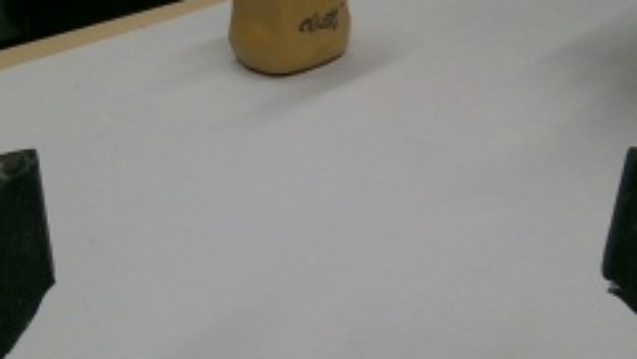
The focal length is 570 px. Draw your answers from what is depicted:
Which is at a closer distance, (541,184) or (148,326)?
(148,326)

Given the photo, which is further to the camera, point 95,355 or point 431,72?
point 431,72

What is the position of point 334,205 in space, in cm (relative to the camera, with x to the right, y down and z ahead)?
(0.7, 1.2, 26.1)

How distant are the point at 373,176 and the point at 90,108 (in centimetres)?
18.4

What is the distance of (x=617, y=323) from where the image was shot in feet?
0.667

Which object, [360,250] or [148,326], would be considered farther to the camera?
[360,250]

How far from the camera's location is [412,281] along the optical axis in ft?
0.724

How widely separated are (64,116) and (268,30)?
13.7 cm

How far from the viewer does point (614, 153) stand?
29.7 centimetres

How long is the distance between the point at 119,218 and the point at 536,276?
17.6 centimetres

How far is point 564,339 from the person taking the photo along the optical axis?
7.77 inches

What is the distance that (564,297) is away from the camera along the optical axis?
0.700 ft

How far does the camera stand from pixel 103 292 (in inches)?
8.44

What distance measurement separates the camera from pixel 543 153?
29.7 cm

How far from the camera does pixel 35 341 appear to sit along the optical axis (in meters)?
0.194

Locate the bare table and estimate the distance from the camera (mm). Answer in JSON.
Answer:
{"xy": [363, 221], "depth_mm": 251}

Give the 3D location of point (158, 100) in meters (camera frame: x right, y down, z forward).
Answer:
(-0.101, -0.049, 0.351)

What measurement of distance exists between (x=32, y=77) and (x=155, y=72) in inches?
3.40

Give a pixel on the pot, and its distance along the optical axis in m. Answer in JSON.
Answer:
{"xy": [292, 1], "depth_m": 0.352}
